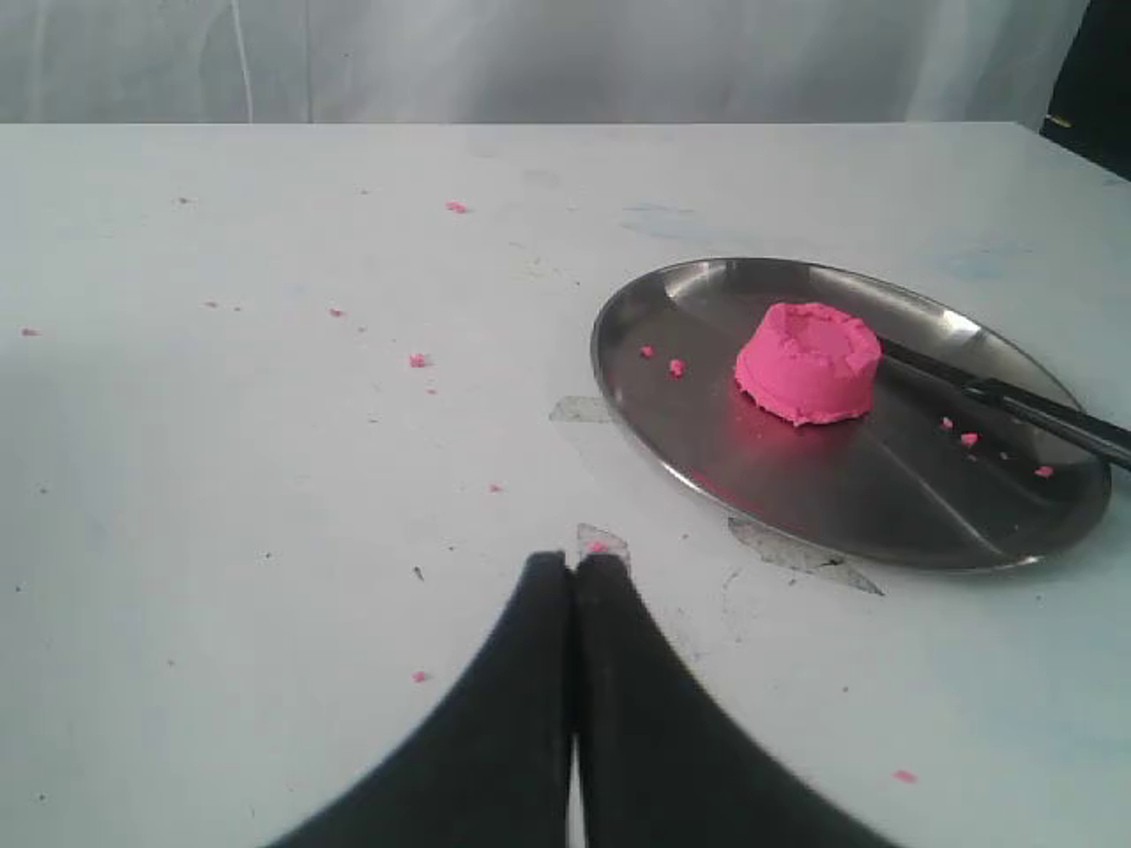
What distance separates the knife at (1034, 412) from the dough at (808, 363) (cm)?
roughly 11.9 centimetres
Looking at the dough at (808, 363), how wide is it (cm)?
It's about 6.9 centimetres across.
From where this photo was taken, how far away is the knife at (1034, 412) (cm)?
Maybe 43.5 centimetres.
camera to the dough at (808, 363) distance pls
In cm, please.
Approximately 42.0 centimetres.
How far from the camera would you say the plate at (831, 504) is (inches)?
I'd say 15.6 inches.
